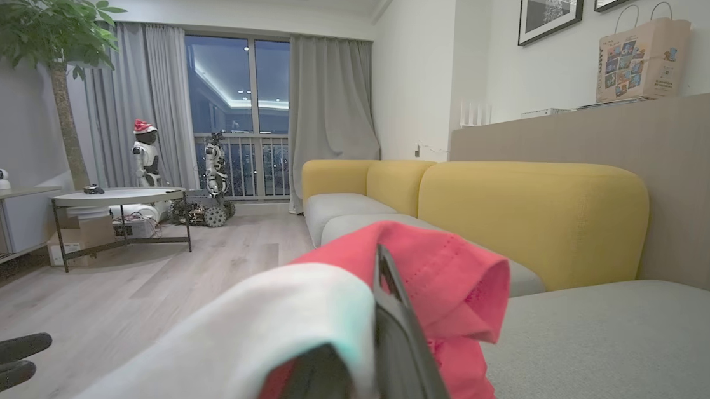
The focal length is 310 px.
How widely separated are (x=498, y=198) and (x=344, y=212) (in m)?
0.947

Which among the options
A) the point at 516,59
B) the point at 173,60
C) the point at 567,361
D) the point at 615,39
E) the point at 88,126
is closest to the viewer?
the point at 567,361

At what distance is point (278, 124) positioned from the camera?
3934 mm

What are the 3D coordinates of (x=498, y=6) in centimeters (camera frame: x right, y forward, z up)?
(93.9, 205.7, 126.4)

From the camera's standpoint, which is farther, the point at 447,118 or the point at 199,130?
the point at 199,130

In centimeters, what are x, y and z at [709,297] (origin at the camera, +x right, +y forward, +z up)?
(83.1, 69.1, -22.9)

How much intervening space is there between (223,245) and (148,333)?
122.3cm

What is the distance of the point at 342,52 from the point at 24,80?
276.0 centimetres

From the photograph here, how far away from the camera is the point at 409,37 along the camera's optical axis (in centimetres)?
280.2

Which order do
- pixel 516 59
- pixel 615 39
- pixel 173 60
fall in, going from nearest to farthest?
pixel 615 39 → pixel 516 59 → pixel 173 60

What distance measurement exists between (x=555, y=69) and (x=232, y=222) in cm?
300.0

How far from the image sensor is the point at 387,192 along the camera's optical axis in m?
2.436

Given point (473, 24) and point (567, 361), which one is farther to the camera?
point (473, 24)

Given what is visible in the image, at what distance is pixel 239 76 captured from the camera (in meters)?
3.815

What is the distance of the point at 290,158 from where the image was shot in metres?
3.739

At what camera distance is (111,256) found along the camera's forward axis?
7.262 ft

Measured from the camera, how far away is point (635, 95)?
1081mm

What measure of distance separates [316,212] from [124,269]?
4.014 ft

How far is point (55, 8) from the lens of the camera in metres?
2.221

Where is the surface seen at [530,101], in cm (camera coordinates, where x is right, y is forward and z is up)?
(99.0, 177.1, 54.8)

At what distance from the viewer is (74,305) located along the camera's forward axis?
4.923 ft

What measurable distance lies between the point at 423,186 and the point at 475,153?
354 millimetres

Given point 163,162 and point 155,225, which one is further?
point 163,162
